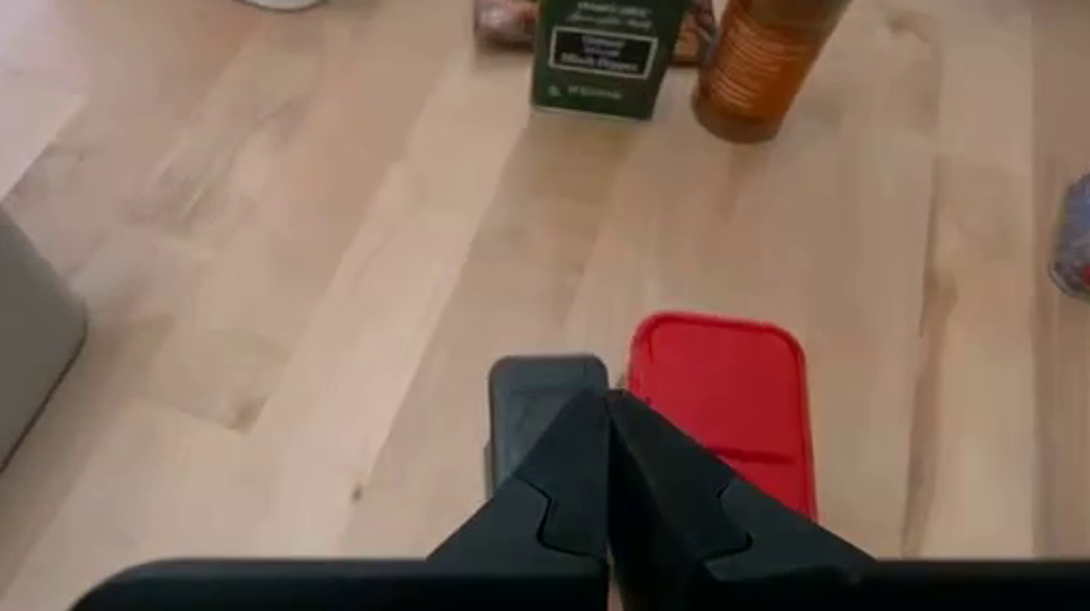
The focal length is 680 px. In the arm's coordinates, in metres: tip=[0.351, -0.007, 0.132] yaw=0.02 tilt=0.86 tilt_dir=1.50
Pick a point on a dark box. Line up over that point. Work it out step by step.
Dark box: pixel (545, 393)
Going straight down, the gripper lands at: (521, 563)
Error right in the image ≈ -0.001 m
Error up in the image ≈ 0.029 m
Image right, in the arm's axes = (cos(yaw), sin(yaw)) = (cos(0.02), sin(0.02)) = (1.000, 0.020)
Image up, in the arm's axes = (-sin(yaw), cos(yaw)) = (-0.020, 1.000)
Move = error right × image right + error up × image up = -0.001 × (1.000, 0.020) + 0.029 × (-0.020, 1.000) = (-0.002, 0.029) m
Target = tip + move = (0.351, -0.007) + (-0.002, 0.029) = (0.349, 0.022) m
Length of the move = √((-0.002)² + 0.029²) = 0.029 m
Lined up to begin with (within 0.02 m)? 0.029 ≥ 0.02, so no
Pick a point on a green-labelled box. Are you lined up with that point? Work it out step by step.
Green-labelled box: pixel (597, 22)
Going straight down, the gripper lands at: (521, 563)
Error right in the image ≈ 0.023 m
Error up in the image ≈ 0.197 m
Image right, in the arm's axes = (cos(yaw), sin(yaw)) = (cos(0.02), sin(0.02)) = (1.000, 0.020)
Image up, in the arm's axes = (-sin(yaw), cos(yaw)) = (-0.020, 1.000)
Move = error right × image right + error up × image up = 0.023 × (1.000, 0.020) + 0.197 × (-0.020, 1.000) = (0.019, 0.197) m
Target = tip + move = (0.351, -0.007) + (0.019, 0.197) = (0.370, 0.190) m
Length of the move = √(0.019² + 0.197²) = 0.198 m
Lined up (within 0.02 m)? 0.198 ≥ 0.02, so no
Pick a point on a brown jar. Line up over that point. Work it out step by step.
Brown jar: pixel (773, 32)
Going straight down, the gripper lands at: (521, 563)
Error right in the image ≈ 0.091 m
Error up in the image ≈ 0.187 m
Image right, in the arm's axes = (cos(yaw), sin(yaw)) = (cos(0.02), sin(0.02)) = (1.000, 0.020)
Image up, in the arm's axes = (-sin(yaw), cos(yaw)) = (-0.020, 1.000)
Move = error right × image right + error up × image up = 0.091 × (1.000, 0.020) + 0.187 × (-0.020, 1.000) = (0.087, 0.189) m
Target = tip + move = (0.351, -0.007) + (0.087, 0.189) = (0.438, 0.182) m
Length of the move = √(0.087² + 0.189²) = 0.208 m
Lined up to begin with (within 0.02 m)? 0.208 ≥ 0.02, so no
